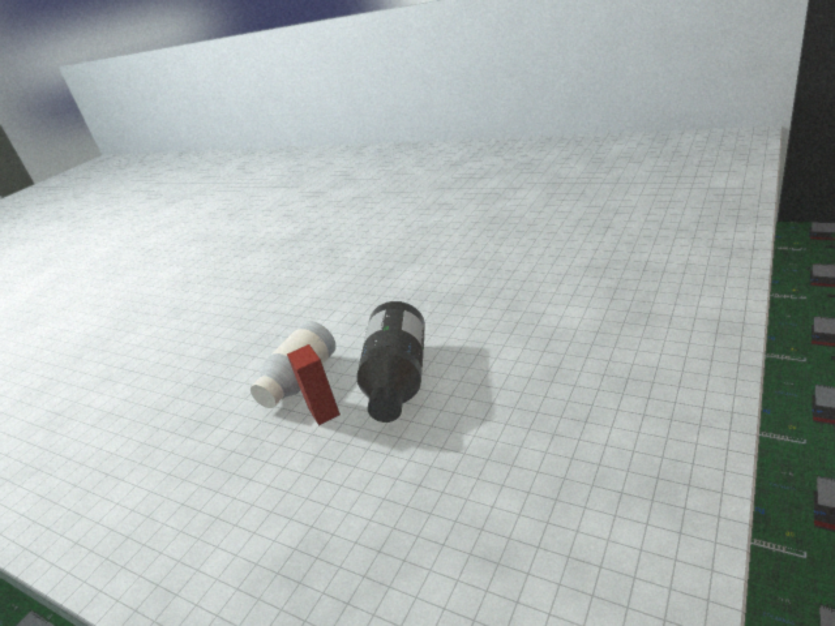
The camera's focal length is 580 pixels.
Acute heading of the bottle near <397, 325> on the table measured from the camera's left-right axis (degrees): 87 degrees
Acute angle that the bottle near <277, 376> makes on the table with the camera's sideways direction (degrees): 64 degrees
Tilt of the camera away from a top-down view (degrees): 58 degrees
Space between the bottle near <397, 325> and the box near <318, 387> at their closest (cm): 2.4 cm
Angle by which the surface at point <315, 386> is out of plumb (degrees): 0 degrees
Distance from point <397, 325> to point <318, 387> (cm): 9.5 cm
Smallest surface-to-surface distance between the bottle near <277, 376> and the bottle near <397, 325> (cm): 3.9 cm
